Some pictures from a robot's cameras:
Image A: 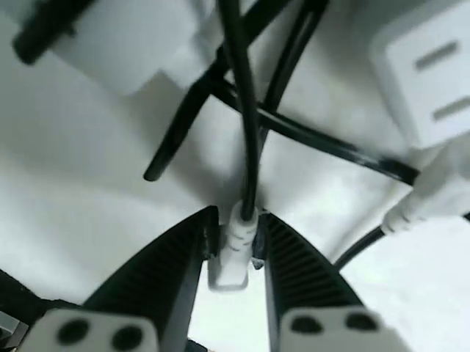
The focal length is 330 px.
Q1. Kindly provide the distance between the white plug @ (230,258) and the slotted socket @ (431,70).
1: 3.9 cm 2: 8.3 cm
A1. 2

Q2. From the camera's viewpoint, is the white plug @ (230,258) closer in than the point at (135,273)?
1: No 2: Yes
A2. 1

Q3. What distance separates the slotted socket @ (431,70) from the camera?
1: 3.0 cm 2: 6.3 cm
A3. 2

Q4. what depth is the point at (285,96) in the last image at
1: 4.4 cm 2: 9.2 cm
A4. 2

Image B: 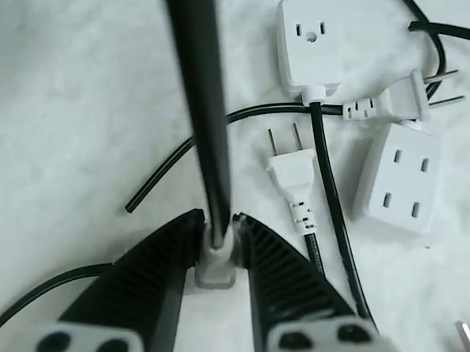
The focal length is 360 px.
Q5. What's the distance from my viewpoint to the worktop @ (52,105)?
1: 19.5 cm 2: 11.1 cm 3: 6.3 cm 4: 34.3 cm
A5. 1

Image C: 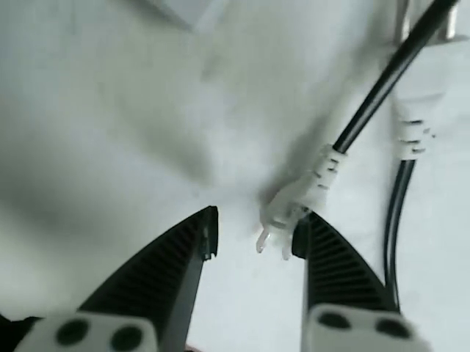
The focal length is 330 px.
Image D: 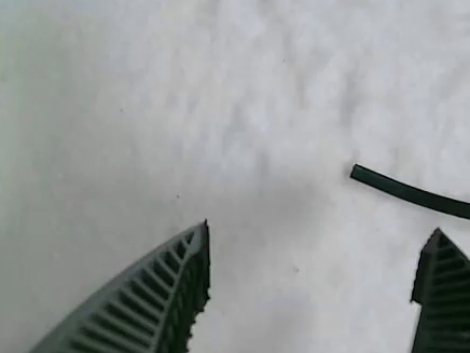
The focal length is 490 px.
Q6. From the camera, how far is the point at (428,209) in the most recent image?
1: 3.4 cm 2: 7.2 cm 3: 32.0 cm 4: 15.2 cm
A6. 4

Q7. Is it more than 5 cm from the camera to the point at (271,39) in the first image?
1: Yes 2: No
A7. 1

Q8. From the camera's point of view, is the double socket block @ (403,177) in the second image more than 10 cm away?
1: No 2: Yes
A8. 2

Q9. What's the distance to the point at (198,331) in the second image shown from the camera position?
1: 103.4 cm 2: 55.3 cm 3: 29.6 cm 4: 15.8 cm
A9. 4

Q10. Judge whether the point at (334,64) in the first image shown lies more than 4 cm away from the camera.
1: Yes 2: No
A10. 1

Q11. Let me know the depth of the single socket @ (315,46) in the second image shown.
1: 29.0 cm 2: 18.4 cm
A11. 2

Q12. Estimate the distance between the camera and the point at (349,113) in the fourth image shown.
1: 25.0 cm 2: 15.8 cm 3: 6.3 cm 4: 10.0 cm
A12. 2

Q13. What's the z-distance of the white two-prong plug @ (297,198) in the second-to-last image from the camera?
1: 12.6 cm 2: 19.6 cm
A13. 1

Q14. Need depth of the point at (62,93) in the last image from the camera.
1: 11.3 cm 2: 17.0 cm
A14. 2

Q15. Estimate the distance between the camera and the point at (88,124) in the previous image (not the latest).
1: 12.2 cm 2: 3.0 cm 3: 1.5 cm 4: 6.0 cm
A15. 1

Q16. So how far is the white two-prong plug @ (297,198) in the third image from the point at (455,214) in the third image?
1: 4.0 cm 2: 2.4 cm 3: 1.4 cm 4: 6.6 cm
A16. 4

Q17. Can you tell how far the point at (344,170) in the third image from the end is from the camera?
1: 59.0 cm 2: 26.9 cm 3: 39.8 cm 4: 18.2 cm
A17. 4

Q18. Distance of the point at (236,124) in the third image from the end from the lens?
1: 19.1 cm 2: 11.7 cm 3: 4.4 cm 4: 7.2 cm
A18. 1

